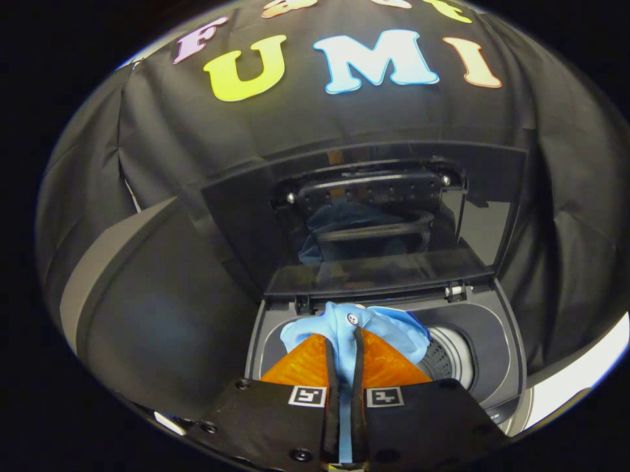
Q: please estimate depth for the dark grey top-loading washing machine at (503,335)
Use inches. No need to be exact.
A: 6
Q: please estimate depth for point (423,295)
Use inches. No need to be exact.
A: 10
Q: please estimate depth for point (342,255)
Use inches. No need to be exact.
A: 10
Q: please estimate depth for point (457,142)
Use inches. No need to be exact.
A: 5
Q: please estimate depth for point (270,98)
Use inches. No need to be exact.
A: 22
